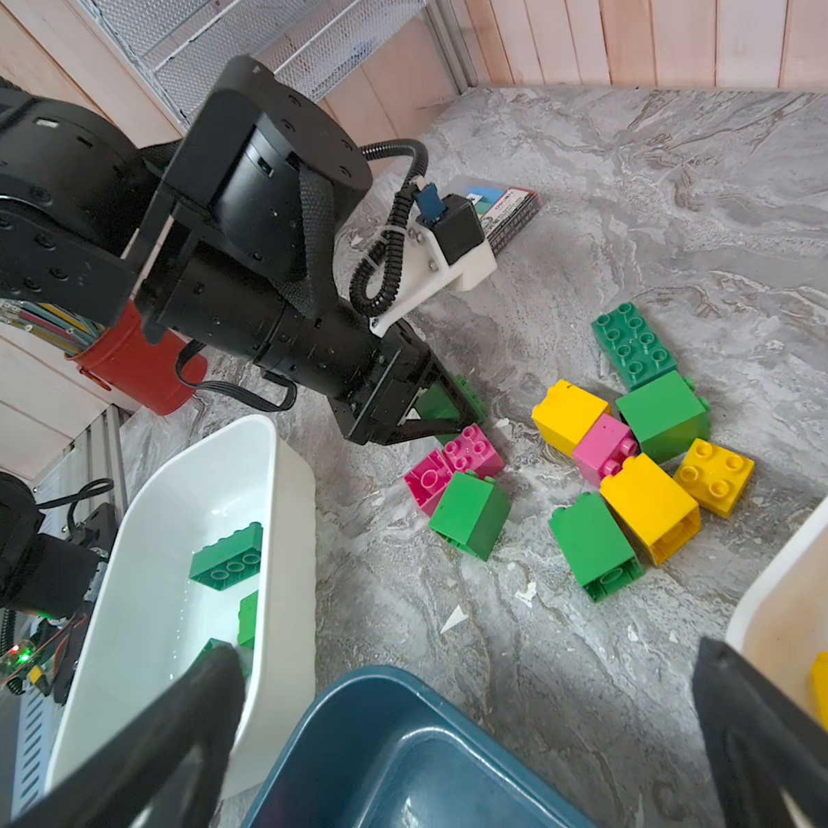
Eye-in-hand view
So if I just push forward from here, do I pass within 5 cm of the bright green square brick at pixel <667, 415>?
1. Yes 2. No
2
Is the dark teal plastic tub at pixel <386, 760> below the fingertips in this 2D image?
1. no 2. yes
2
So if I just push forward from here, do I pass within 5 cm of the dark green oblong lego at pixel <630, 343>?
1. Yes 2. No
2
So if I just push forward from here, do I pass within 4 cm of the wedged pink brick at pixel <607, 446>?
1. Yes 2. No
2
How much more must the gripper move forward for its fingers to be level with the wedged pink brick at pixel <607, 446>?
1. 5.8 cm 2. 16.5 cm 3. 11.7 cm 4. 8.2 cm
2
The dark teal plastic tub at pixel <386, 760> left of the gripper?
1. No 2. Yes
2
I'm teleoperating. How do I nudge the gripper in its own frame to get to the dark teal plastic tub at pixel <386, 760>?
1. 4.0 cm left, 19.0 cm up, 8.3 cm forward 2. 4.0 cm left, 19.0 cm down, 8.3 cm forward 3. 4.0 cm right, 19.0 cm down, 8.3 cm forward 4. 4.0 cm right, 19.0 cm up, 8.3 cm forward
2
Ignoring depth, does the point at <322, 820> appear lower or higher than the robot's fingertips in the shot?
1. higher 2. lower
2
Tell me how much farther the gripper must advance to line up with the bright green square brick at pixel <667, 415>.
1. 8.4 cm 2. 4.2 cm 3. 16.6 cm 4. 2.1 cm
3
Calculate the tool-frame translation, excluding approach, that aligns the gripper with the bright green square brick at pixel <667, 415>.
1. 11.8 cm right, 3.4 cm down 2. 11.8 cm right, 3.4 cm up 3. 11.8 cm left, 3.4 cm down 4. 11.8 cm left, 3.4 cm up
1
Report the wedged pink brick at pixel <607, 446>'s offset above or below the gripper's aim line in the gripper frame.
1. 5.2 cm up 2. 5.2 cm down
2
